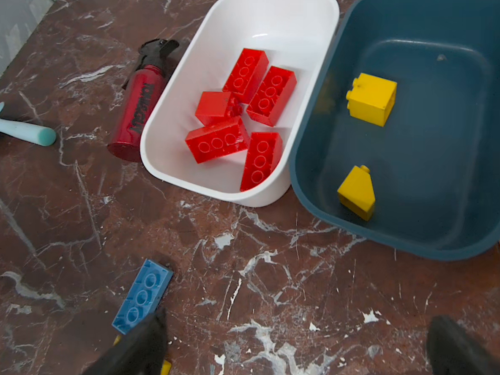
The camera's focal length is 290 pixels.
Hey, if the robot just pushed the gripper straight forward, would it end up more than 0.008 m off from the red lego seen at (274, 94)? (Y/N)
Y
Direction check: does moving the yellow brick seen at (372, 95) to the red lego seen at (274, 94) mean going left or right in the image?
left
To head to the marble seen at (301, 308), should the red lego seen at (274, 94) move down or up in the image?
down
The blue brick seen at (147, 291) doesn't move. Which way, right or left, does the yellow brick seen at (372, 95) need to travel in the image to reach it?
left
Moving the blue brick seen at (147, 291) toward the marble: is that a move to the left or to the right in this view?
right
